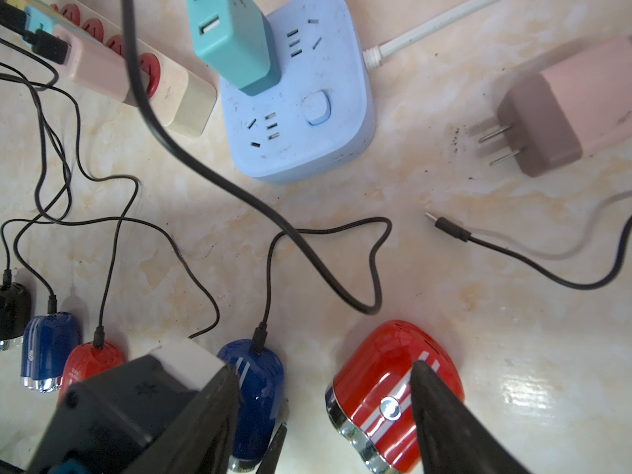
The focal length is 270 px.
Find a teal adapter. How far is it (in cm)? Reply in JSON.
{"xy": [237, 40], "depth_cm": 13.1}
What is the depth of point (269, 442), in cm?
18.1
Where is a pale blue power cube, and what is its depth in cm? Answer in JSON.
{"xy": [303, 102], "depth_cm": 15.7}
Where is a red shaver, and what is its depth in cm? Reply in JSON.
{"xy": [380, 389], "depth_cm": 13.9}
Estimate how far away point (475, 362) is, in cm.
15.1
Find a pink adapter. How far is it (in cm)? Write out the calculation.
Pixel: (585, 98)
Edge pixels: (547, 68), (588, 155)
Apparent size = √((588 - 547)² + (155 - 68)²) = 96 px
Real size ≈ 4.1 cm
Depth = focal length × real size / apparent size = 270 × 4.1 / 96 = 11.5 cm
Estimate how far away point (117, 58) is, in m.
0.19
